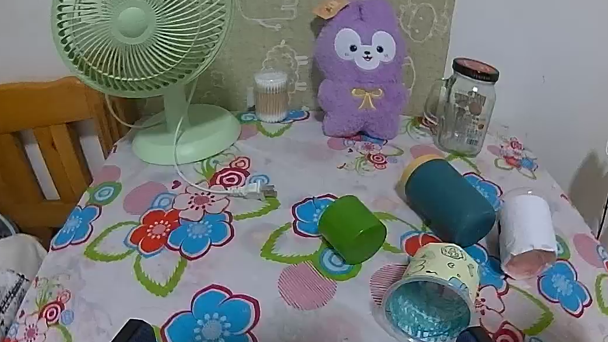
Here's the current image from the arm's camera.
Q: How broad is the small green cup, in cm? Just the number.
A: 6.4
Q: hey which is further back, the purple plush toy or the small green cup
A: purple plush toy
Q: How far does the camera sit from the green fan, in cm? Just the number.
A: 29.2
